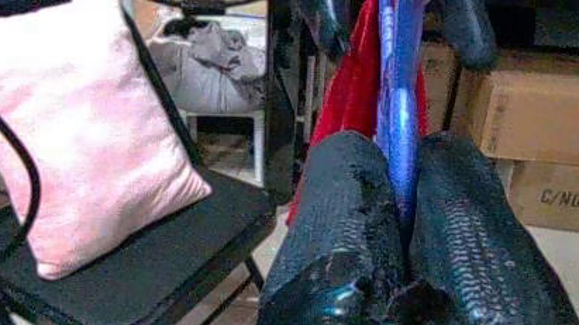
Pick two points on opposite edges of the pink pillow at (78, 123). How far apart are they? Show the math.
Actual span ≈ 35.0 cm
Opposite edges: (31, 12), (126, 236)
Span in the image = √((126 − 31)² + (236 − 12)²) = 243 px
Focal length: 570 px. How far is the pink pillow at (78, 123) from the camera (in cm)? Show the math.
Depth = focal length × actual span / span in the image = 570 × 35.0 / 243 = 82.1 cm
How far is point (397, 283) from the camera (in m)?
0.062
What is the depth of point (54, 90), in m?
0.792
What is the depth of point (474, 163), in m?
0.079
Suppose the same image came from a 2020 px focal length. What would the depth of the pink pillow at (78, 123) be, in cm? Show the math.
Depth = focal length × actual span / span in the image = 2020 × 35.0 / 243 = 290.9 cm
